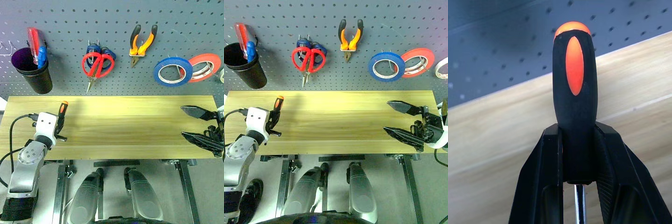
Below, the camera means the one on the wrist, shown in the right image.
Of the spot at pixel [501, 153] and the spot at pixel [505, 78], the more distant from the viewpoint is the spot at pixel [505, 78].
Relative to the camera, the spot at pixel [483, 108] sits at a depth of 254 mm.
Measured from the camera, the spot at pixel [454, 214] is 189 mm away.
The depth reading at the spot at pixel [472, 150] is 224 mm.
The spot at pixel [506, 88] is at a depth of 263 mm.
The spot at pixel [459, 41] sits 210 mm from the camera.
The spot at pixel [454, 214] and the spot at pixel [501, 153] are 78 mm apart.
